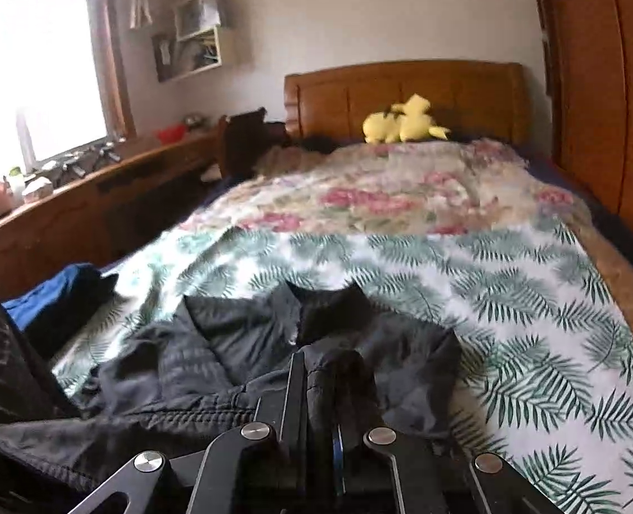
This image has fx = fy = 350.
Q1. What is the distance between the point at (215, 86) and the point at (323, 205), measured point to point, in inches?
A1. around 67.1 in

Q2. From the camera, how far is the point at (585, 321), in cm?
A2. around 40.1 cm

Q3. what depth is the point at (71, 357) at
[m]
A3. around 0.510 m

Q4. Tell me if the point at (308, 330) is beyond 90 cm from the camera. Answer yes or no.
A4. no

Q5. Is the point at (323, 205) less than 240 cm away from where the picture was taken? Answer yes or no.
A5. yes

